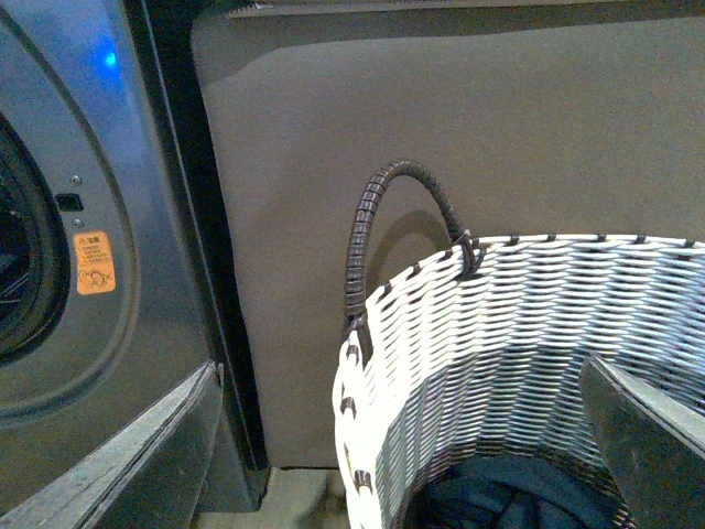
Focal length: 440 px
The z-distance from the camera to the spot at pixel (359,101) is 323 mm.
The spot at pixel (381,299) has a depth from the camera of 291 mm.
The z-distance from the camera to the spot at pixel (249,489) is 548 mm.
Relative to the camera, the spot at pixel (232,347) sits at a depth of 462 mm.
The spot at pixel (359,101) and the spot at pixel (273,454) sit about 427 mm from each other.
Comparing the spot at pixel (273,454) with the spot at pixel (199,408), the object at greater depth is the spot at pixel (273,454).
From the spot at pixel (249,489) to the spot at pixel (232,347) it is 212 mm.
